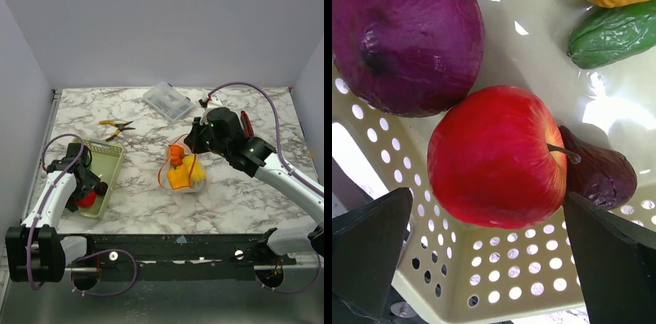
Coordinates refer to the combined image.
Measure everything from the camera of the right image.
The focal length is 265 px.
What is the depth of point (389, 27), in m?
0.103
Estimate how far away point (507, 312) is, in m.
0.165
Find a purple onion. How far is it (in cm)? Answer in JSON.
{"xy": [400, 54], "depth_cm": 10.7}
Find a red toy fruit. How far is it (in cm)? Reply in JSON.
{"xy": [494, 155], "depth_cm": 12.2}
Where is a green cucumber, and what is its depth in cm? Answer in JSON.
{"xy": [623, 30], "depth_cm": 12.5}
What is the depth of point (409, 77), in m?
0.114
